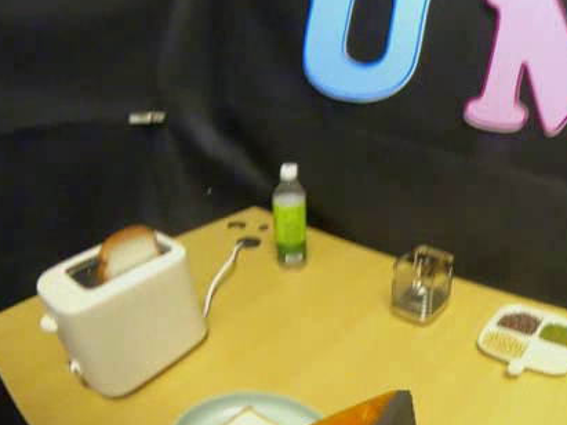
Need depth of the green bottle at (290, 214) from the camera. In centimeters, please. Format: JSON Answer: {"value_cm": 84.3}
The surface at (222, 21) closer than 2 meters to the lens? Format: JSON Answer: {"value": true}
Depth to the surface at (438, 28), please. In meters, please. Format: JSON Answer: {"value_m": 0.727}
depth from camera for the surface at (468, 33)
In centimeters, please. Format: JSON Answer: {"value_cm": 69.0}
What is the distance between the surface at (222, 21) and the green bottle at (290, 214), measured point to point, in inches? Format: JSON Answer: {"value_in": 26.0}
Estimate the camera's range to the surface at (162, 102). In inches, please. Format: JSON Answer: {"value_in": 48.9}
